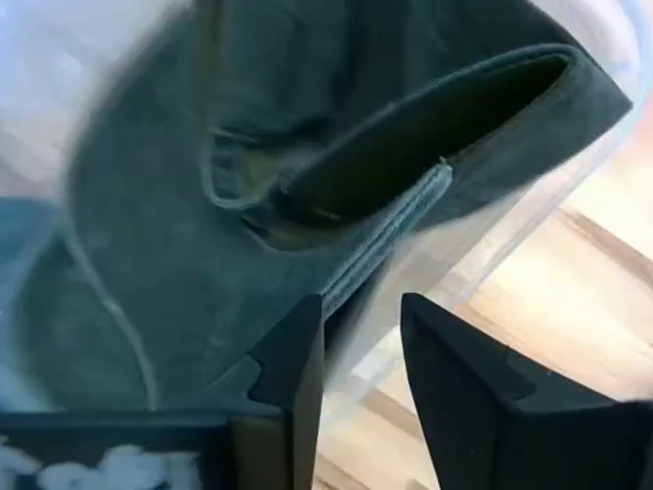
**How far off is point (650, 41) from whoever took this picture? Use centimeters. Just the number.**
24.6

**How far off is point (558, 185) from whoever took this picture? Use centimeters. Just the number.**
27.1

**How far off is point (342, 418) from whoever took this picture? Use centimeters. Just the number.**
32.7

